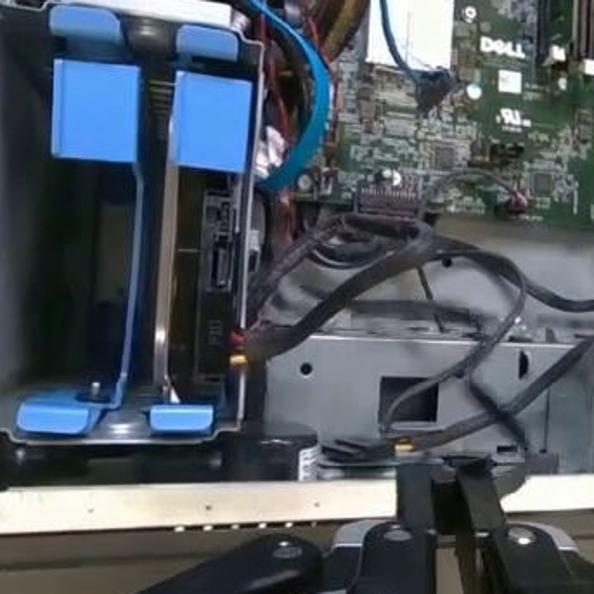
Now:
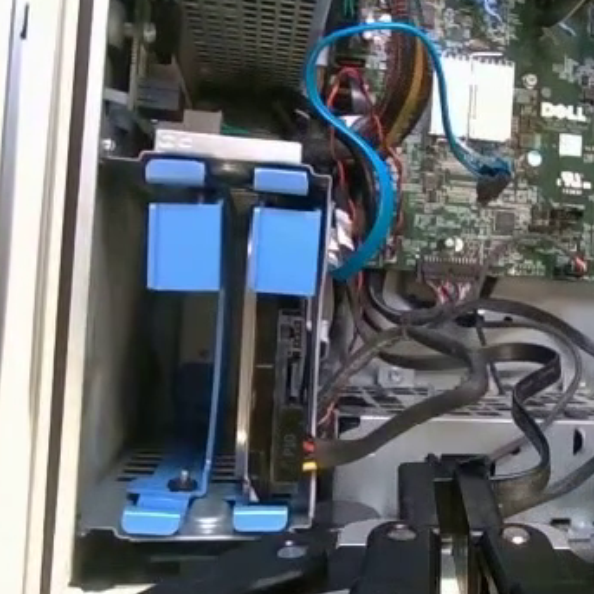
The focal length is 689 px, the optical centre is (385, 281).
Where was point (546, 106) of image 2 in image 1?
[485, 41]
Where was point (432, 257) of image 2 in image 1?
[369, 190]
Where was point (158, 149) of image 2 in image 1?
[65, 0]
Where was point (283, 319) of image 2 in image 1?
[209, 200]
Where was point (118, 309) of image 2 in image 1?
[20, 203]
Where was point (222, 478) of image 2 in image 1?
[139, 393]
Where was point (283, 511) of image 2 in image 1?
[208, 411]
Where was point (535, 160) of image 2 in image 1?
[475, 93]
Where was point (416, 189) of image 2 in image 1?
[352, 119]
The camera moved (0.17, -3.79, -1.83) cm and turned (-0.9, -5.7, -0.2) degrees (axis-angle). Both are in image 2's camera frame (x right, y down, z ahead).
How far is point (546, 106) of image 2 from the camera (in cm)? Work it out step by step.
Same point in image 1: (485, 41)
Lens distortion: small
Without the rotation = (485, 41) rotated by (0.9, 5.7, 0.2) degrees = (558, 24)
Parallax in y = 24 - 106 = -82 px
Pixels from centre = 24 - 281 = -257 px
Depth = (focal length · move down - pixels from centre · move ahead) / parallax = (689 · (-3.79) - (-257) · (-1.83)) / (-82) = (-2611.31 - 470.31) / (-82) = -3081.62 / (-82) = 37.6 cm
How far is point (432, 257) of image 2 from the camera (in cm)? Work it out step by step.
Same point in image 1: (369, 190)
Lens distortion: small
Without the rotation = (369, 190) rotated by (0.9, 5.7, 0.2) degrees = (438, 179)
Parallax in y = 179 - 257 = -78 px
Pixels from centre = 179 - 281 = -102 px
Depth = (focal length · move down - pixels from centre · move ahead) / parallax = (689 · (-3.79) - (-102) · (-1.83)) / (-78) = (-2611.31 - 186.66) / (-78) = -2797.97 / (-78) = 35.9 cm
